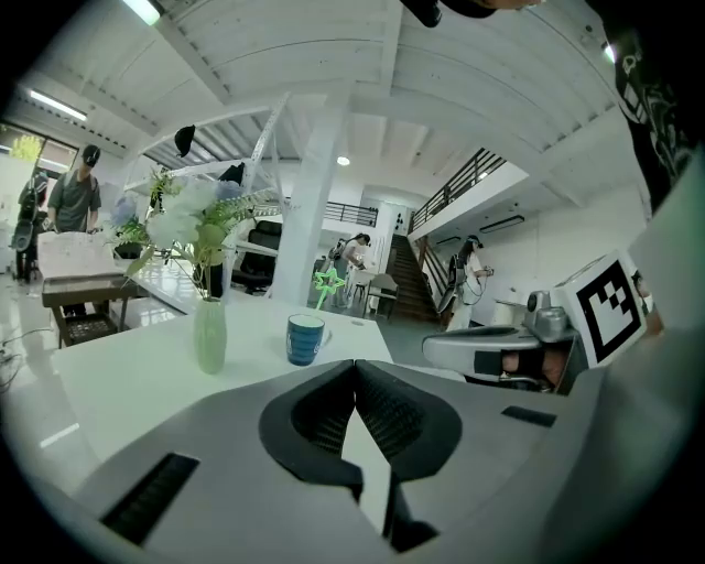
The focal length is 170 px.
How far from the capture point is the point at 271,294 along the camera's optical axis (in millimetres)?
1303

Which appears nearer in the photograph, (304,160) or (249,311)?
(249,311)

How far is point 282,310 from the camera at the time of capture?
76.3cm

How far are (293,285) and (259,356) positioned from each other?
97.2 centimetres

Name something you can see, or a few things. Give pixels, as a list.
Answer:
- green star stick (325, 284)

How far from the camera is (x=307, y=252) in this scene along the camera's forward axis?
4.280ft

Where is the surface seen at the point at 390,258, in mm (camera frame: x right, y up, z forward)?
(831, 448, 3610)

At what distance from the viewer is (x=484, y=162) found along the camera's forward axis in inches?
111.98

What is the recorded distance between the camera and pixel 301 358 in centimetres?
35.0

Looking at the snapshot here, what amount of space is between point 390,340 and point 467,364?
2.302 metres

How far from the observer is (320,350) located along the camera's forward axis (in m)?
0.463

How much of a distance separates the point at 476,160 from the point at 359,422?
523.2 centimetres

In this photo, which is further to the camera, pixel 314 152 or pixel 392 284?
pixel 392 284

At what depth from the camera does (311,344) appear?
34.8 centimetres

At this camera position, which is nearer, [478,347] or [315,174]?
[478,347]

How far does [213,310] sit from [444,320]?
4.291m

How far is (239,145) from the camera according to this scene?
1159 millimetres

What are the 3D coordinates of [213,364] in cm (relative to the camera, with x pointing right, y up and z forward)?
(-26.0, -16.0, 23.4)
